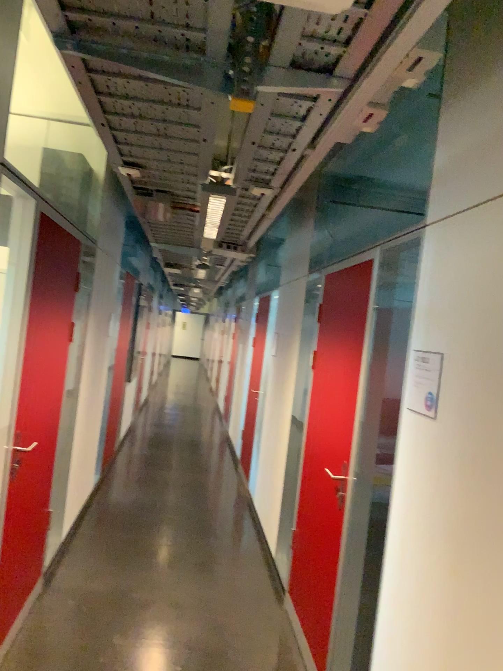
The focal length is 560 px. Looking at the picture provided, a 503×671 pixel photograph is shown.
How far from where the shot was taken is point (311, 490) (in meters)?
2.94

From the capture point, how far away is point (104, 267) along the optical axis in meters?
4.33

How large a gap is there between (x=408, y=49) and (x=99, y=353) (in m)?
3.91

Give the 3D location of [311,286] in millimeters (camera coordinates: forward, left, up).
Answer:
(3990, -438, 304)

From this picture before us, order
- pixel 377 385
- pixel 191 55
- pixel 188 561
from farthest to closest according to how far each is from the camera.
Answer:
pixel 188 561
pixel 377 385
pixel 191 55

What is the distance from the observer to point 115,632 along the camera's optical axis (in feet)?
9.74

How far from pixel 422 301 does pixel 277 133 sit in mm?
738

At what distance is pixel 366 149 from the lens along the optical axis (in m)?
4.09

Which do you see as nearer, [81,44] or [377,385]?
[81,44]

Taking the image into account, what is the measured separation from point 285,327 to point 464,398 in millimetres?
2853

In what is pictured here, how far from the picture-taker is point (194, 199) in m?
2.93

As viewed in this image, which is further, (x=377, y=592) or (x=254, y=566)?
(x=254, y=566)

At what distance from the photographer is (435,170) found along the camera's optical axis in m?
1.84

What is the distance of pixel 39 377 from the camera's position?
289cm

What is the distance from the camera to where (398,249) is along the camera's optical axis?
7.34 ft

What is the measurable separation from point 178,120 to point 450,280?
993 millimetres

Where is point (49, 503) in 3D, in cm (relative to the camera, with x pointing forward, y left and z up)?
(340, 122, -107)

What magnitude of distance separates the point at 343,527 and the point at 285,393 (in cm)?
172

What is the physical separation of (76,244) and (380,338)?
1.63 metres

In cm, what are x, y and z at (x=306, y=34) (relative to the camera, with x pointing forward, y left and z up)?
(119, -12, 63)

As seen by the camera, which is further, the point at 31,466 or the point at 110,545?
the point at 110,545

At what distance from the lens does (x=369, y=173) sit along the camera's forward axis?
13.7 feet

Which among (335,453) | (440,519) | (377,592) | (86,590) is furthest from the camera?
(86,590)
